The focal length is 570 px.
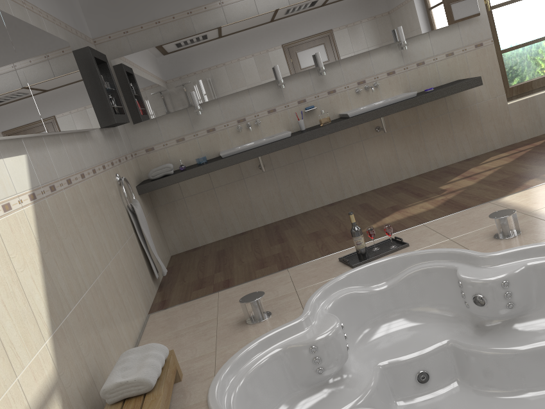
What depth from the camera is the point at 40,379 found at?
81.7 inches

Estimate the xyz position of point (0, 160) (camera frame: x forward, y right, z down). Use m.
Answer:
(2.37, -1.12, -0.18)

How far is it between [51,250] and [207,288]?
165 centimetres

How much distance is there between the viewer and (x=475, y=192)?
433 centimetres

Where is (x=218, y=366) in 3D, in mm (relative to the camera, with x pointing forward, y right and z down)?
(2734, -259, 781)

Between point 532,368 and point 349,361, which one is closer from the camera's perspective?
point 532,368

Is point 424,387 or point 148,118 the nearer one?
point 424,387

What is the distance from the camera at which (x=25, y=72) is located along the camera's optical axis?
2.79 meters

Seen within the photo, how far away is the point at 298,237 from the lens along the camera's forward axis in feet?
15.5

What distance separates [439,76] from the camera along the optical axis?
18.1ft

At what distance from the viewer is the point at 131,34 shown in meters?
5.25

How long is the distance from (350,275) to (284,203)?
2262mm

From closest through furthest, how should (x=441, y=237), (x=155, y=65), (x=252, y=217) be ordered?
(x=441, y=237), (x=155, y=65), (x=252, y=217)

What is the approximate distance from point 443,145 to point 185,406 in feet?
13.3

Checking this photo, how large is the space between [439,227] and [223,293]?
1.51 metres

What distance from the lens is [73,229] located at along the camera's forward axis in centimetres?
298

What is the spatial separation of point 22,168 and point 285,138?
2811 millimetres

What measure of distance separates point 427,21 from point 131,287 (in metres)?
3.66

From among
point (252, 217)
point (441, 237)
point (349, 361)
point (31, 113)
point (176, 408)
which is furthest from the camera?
point (252, 217)

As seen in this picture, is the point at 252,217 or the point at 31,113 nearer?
the point at 31,113

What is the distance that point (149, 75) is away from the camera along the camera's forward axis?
17.2 ft

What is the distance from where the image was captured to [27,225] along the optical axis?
242 centimetres

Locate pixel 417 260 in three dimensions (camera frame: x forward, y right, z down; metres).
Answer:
(3.38, 0.87, 0.33)
